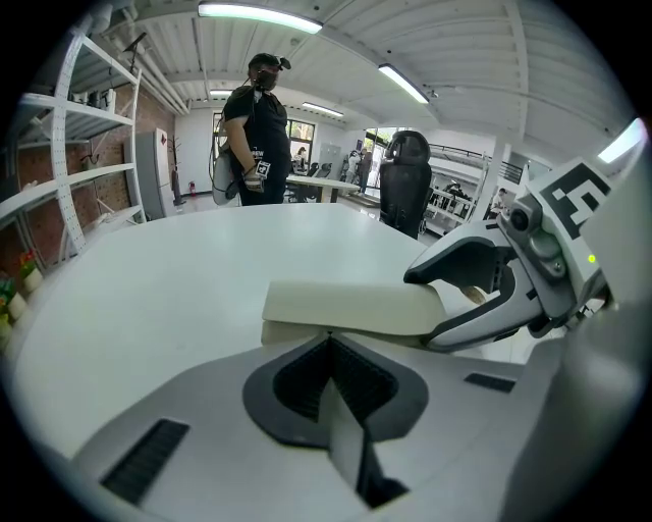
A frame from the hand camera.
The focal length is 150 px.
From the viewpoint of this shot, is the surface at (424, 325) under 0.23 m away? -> Yep.
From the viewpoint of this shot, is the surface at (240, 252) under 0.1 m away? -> Nope.
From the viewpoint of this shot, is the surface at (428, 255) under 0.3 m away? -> Yep.
